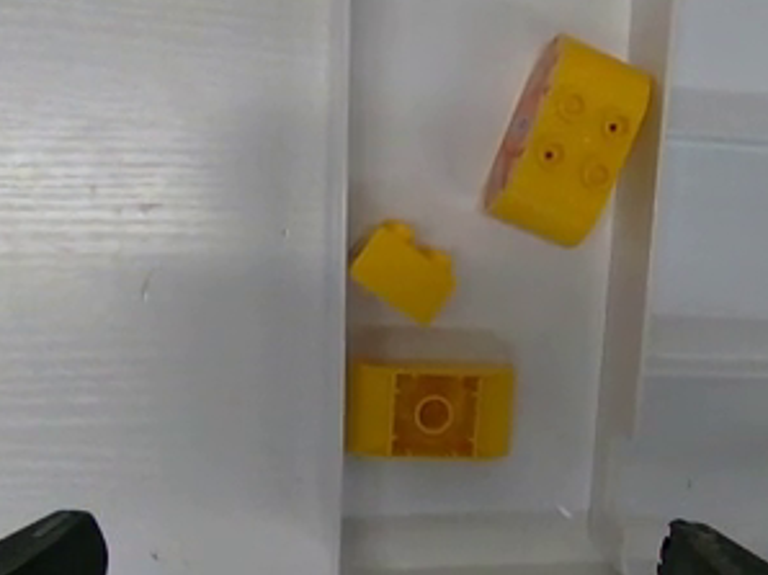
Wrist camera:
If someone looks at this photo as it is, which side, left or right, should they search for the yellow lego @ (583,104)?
Right.
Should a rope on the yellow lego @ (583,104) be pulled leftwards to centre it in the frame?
Yes.
